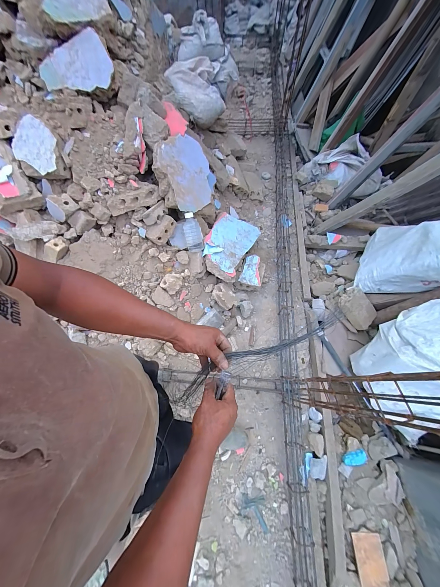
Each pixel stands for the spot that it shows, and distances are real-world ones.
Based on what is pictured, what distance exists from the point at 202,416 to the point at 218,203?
139.9cm

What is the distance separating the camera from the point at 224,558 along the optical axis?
99.1cm

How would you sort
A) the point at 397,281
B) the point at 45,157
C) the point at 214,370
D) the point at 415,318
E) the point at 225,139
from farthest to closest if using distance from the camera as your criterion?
1. the point at 225,139
2. the point at 397,281
3. the point at 415,318
4. the point at 45,157
5. the point at 214,370

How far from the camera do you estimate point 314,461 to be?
1112mm

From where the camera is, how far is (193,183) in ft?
3.81

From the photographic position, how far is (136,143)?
1.00m

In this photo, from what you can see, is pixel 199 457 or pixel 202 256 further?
pixel 202 256

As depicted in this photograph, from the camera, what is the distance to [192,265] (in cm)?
128.6

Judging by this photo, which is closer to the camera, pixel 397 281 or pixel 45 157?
pixel 45 157

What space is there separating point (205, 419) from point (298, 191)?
2149 millimetres

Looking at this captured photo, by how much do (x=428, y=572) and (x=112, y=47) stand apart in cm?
250.0

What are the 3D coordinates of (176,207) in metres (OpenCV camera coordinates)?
(-0.232, -0.470, 1.147)

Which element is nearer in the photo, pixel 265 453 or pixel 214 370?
pixel 214 370

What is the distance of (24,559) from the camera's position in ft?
0.46

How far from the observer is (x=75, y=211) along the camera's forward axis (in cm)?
105.5

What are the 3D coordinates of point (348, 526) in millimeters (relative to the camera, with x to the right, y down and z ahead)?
(579, 1040, 1024)

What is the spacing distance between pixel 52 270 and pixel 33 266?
2.5 cm

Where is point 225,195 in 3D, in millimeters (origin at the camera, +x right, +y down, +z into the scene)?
(41, -741, 1592)

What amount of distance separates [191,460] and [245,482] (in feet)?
3.22

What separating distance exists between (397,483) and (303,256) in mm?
1320

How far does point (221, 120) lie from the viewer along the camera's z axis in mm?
1663

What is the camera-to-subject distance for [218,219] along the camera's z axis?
140.1cm

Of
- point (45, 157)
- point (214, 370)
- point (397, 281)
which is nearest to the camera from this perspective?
point (214, 370)
